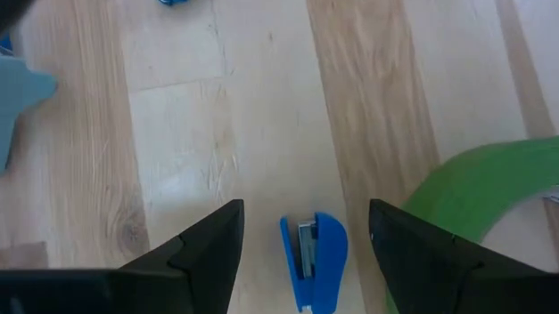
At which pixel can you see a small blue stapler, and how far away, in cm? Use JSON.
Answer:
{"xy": [313, 261], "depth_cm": 11.1}

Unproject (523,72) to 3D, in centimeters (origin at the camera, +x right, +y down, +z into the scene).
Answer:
(11.6, -4.0, 13.5)

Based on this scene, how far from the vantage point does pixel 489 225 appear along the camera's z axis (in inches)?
4.48

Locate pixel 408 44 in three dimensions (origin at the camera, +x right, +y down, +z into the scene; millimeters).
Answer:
(61, -53, 135)

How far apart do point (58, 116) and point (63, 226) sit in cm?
4.9

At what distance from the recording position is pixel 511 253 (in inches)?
4.94

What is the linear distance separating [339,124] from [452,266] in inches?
3.14

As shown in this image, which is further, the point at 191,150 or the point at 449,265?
the point at 191,150

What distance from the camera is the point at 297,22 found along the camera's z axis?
134mm

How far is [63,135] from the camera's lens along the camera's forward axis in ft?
0.42

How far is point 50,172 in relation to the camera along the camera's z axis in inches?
4.97

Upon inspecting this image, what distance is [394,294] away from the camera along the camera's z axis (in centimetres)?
8.6

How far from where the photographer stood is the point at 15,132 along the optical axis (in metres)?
0.13

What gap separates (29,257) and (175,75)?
10.0cm

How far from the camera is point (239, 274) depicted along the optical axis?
12.4 centimetres

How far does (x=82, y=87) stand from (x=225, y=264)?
0.353 feet

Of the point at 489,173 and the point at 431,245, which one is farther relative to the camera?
the point at 489,173
